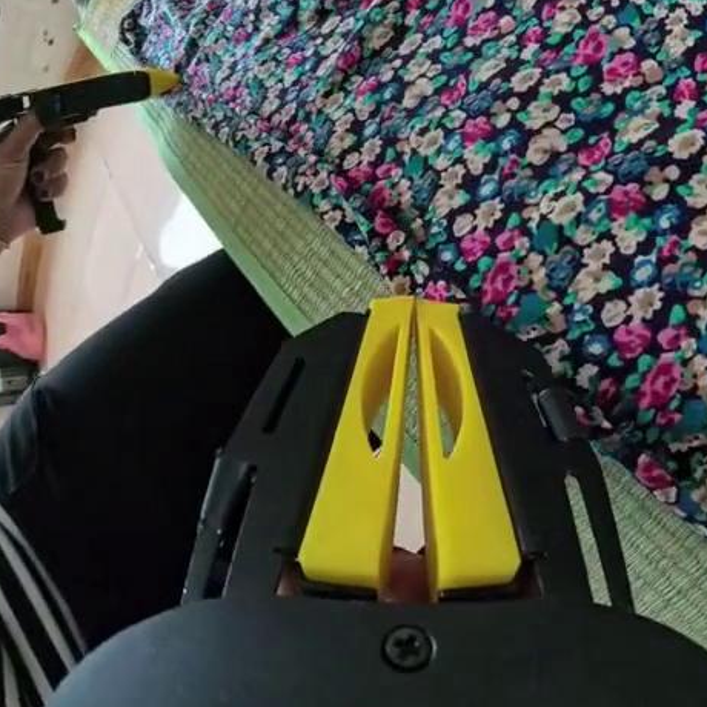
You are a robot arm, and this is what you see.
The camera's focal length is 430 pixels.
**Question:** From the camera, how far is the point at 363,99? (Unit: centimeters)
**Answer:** 20.0

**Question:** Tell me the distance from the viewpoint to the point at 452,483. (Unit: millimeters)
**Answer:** 72

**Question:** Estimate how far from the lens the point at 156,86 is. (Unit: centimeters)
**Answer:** 29.9

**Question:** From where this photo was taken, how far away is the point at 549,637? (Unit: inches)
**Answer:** 1.8

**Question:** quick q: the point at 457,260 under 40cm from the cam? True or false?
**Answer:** true

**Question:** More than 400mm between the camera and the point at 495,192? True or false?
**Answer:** false

